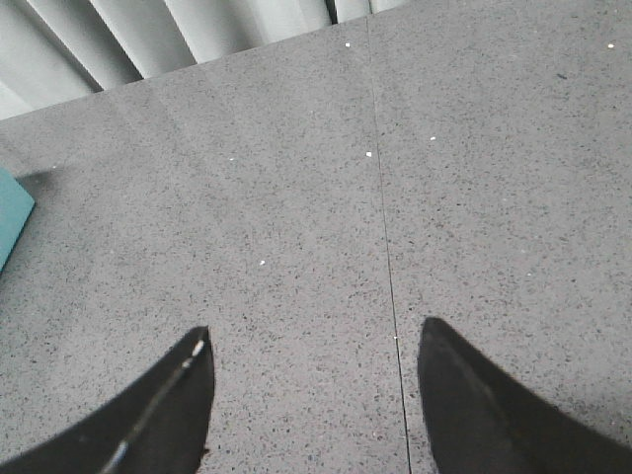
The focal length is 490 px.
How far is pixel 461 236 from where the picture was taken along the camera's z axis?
0.372m

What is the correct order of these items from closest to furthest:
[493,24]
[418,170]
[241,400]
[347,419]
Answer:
[347,419], [241,400], [418,170], [493,24]

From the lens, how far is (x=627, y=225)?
0.337 m

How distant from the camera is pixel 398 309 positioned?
13.88 inches

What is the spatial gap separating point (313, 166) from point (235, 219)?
9.1 centimetres

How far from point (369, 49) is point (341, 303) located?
320 millimetres

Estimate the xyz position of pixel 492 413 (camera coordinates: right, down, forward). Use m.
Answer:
(0.027, 0.028, 0.074)

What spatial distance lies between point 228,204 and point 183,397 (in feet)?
1.291

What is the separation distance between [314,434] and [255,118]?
348 mm

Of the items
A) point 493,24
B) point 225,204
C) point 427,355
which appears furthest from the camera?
point 493,24

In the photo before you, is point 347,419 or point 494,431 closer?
point 494,431

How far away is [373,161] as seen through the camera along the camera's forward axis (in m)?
0.447

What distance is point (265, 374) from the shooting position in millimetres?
355

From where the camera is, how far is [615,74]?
419 mm

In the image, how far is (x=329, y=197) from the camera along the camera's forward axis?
0.439 metres

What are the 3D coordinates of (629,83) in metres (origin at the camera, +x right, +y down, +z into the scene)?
(0.265, -0.119, 0.410)

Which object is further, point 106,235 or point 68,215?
point 68,215

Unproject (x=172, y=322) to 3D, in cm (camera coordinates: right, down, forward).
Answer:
(-11.8, 8.1, 40.9)

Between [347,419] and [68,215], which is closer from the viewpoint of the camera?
[347,419]

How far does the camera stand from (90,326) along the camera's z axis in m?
0.435

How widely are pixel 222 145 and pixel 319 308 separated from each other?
0.795 ft

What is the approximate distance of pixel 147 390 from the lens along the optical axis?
0.273 ft

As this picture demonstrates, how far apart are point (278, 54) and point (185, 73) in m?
0.136
